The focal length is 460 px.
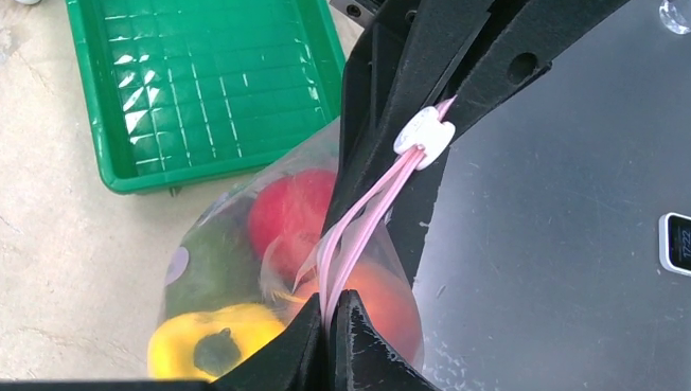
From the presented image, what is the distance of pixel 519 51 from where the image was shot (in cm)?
13.0

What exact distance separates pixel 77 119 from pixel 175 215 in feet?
0.447

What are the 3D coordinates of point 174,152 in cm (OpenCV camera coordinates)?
(-17.4, -4.4, 47.1)

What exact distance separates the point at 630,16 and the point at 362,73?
2.269 feet

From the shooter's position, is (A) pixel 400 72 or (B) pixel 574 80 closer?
(A) pixel 400 72

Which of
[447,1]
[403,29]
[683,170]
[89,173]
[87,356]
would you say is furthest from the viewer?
[683,170]

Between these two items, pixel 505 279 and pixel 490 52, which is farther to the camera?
pixel 505 279

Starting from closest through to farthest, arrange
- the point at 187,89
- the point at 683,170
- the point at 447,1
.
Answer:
the point at 447,1
the point at 187,89
the point at 683,170

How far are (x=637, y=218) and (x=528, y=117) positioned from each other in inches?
7.68

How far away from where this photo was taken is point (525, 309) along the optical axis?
50.1 cm

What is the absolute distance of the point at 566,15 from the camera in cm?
12.2

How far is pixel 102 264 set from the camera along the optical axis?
426mm

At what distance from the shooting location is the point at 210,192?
46.7 centimetres

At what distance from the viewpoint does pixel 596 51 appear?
0.642 meters

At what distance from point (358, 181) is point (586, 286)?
48.9 centimetres

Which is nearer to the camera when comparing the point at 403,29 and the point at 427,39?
the point at 427,39

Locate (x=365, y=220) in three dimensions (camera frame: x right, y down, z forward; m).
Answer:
(0.006, 0.008, 0.143)

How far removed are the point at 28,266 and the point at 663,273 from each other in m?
0.708

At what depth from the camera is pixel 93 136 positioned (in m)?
0.399

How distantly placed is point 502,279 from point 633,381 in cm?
20.0

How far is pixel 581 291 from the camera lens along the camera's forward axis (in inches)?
20.62

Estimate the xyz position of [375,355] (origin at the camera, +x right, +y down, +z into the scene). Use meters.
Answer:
(0.006, 0.032, 0.088)

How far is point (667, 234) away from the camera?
0.564 m
